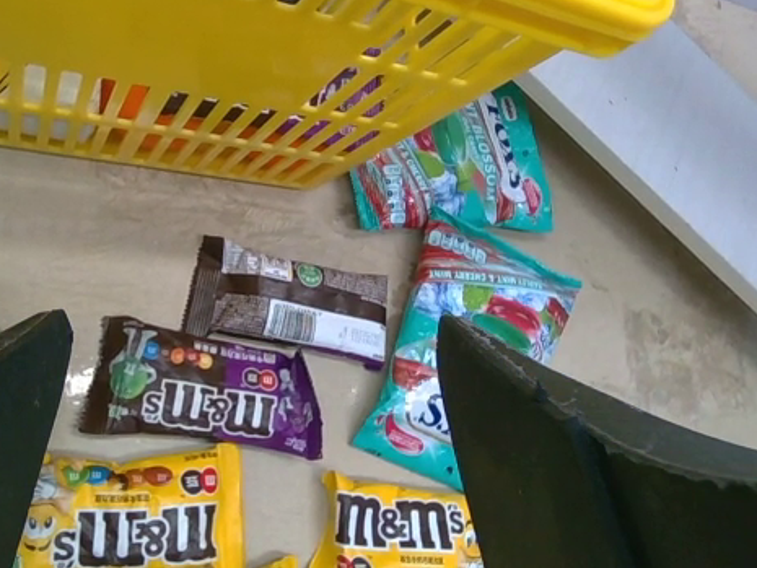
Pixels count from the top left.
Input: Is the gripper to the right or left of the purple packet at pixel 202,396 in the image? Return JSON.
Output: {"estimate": "right"}
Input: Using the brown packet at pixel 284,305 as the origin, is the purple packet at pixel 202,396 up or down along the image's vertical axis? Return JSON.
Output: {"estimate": "down"}
